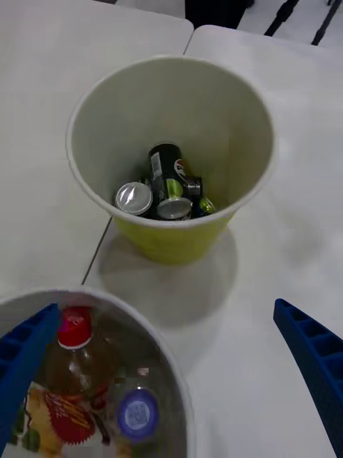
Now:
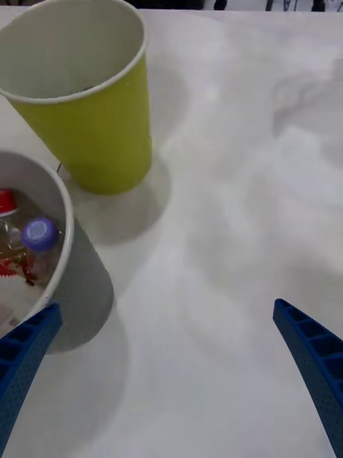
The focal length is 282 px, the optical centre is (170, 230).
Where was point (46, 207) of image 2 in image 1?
[128, 337]
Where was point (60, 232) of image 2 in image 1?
[157, 403]
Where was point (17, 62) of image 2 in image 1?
[101, 126]
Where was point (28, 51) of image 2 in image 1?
[114, 112]
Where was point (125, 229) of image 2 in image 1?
[184, 312]
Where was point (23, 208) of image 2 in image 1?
[99, 331]
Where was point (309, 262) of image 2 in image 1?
out of view
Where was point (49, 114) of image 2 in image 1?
[149, 230]
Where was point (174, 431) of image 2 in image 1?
out of view
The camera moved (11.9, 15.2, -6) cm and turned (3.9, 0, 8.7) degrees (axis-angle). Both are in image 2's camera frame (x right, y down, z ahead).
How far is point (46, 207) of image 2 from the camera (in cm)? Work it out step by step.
In image 1: (128, 337)
Lens distortion: small
Corrected for the turn = (128, 337) rotated by (-3.9, 0, -8.7) degrees = (145, 365)
Shift in y = 365 - 207 = 158 px
Pixels from centre = 365 - 230 = 135 px
Depth = (focal length * move down - pixels from centre * move ahead) / shift = (282 * 15.2 - 135 * (-6)) / 158 = (4286.4 - (-810)) / 158 = 5096.4 / 158 = 32.3 cm
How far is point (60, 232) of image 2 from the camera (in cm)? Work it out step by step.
In image 1: (157, 403)
Lens distortion: small
Corrected for the turn = (157, 403) rotated by (-3.9, 0, -8.7) degrees = (185, 431)
Shift in y = 431 - 232 = 199 px
Pixels from centre = 431 - 230 = 201 px
Depth = (focal length * move down - pixels from centre * move ahead) / shift = (282 * 15.2 - 201 * (-6)) / 199 = (4286.4 - (-1206)) / 199 = 5492.4 / 199 = 27.6 cm
